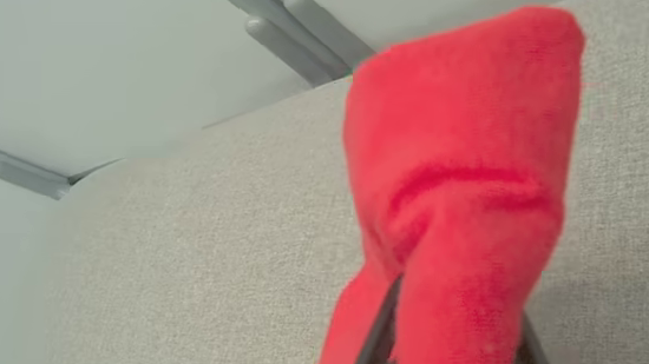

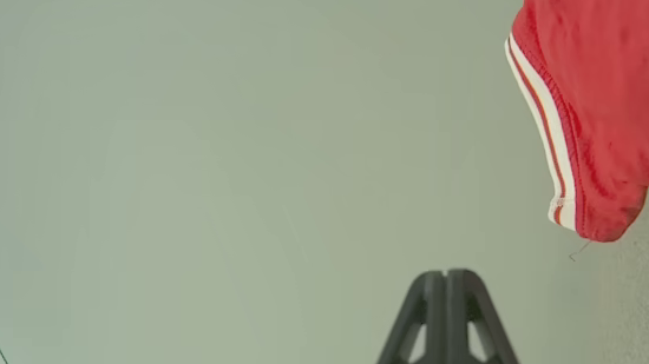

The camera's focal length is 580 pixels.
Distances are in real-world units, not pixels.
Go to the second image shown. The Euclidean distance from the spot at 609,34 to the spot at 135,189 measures 45.6 cm.
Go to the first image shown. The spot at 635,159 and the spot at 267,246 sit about 19.3 cm from each other.
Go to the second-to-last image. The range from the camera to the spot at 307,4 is 69.7 cm.
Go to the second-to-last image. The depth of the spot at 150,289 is 38.6 cm.
